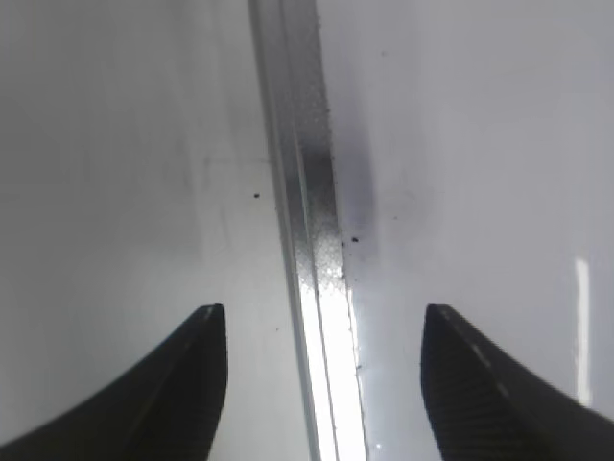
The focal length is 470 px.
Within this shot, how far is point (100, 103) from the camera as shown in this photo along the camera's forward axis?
15.0cm

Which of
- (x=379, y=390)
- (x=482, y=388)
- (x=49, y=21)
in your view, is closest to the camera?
(x=482, y=388)

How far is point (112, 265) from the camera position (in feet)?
0.52

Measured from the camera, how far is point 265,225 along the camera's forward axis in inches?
6.40

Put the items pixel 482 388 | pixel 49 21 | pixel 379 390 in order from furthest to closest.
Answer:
pixel 379 390 > pixel 49 21 > pixel 482 388

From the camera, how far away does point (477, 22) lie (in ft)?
0.51

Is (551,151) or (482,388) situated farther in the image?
(551,151)

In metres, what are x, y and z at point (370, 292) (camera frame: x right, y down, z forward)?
(0.023, 0.028, 0.168)

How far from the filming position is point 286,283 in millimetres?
167

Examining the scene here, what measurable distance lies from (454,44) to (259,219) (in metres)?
0.09

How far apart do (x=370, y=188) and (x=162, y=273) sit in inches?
3.02

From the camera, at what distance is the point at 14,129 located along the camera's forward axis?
0.15 m

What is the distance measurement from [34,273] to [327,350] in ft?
0.34

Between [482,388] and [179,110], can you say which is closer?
[482,388]

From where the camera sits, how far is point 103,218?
0.16m

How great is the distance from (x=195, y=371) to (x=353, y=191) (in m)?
0.09

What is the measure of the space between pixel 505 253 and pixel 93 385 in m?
0.15

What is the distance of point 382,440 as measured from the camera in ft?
0.59

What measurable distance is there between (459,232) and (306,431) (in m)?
0.09

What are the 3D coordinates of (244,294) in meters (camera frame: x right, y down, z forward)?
(-0.022, 0.028, 0.166)

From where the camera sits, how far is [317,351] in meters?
0.17

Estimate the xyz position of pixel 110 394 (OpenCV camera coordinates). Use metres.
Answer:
(-0.033, 0.030, 0.079)
